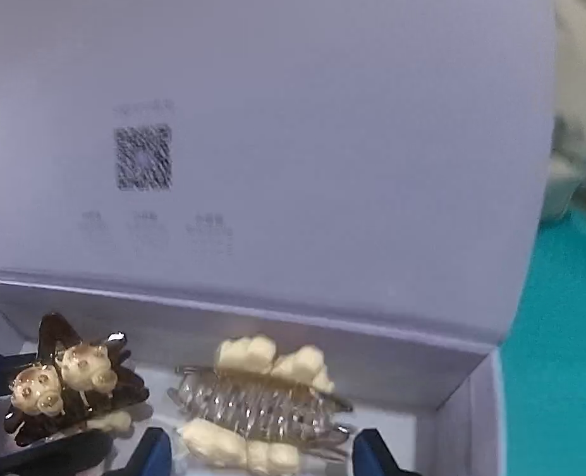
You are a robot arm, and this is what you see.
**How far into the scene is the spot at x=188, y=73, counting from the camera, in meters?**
0.094 meters

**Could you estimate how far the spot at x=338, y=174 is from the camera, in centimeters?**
9.4 centimeters

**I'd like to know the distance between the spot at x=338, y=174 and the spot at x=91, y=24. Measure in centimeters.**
8.6 centimeters

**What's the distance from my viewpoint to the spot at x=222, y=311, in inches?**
4.3 inches

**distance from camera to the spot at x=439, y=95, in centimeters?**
8.5 centimeters

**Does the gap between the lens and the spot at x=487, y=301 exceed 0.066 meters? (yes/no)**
yes

